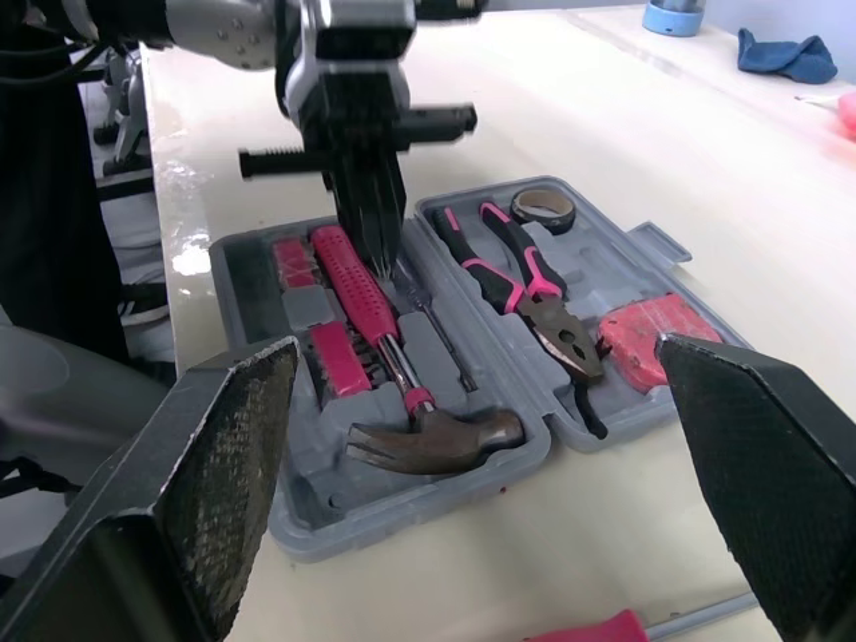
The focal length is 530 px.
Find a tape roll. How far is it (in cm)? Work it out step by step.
Position in the image: (541, 206)
Endpoints: (514, 197), (574, 219)
Span in the image = √((574 - 514)² + (219 - 197)²) = 64 px
Physical span ≈ 4.3 cm
Distance = focal length × physical span / span in the image = 530 × 4.3 / 64 = 35.6 cm
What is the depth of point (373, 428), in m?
0.22
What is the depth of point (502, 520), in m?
0.21
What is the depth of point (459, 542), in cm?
20.7
